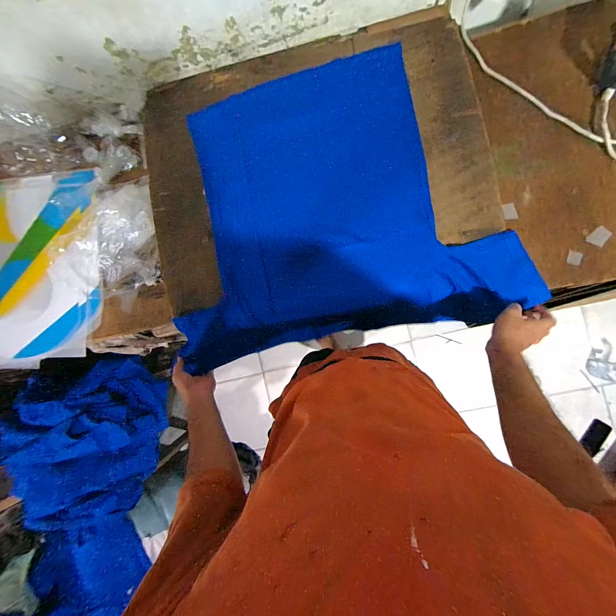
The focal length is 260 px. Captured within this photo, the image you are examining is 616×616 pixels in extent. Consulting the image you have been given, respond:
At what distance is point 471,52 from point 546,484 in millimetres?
823

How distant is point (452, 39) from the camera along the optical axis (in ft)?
1.93

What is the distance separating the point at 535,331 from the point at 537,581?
1.321ft

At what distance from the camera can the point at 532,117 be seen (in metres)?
0.56

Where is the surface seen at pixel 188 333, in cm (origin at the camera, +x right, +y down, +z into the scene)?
(-29.6, 6.3, 65.2)

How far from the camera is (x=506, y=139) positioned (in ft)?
1.86

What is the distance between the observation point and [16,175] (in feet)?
2.30

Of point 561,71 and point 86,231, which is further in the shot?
point 86,231

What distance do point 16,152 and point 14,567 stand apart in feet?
4.42

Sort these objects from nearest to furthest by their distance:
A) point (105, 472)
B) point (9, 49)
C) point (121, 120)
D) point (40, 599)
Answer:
point (9, 49) < point (121, 120) < point (105, 472) < point (40, 599)

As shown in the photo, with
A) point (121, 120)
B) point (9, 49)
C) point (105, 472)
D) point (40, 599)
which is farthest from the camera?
point (40, 599)

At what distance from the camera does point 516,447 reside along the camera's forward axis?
396 millimetres

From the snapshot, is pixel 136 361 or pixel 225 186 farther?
pixel 136 361

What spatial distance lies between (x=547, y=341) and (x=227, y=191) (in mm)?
1653

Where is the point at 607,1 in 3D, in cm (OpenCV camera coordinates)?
(60.6, -62.0, 53.4)

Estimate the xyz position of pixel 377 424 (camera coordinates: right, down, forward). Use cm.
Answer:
(8.1, 13.5, 30.7)

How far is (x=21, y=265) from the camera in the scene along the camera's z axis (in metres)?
0.74

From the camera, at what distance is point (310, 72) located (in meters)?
0.63

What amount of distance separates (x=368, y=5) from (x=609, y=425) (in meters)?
1.91

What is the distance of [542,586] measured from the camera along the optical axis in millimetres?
206

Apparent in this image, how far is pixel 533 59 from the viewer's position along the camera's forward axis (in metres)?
0.57

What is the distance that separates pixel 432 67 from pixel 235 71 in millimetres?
468

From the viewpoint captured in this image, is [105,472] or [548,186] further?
[105,472]
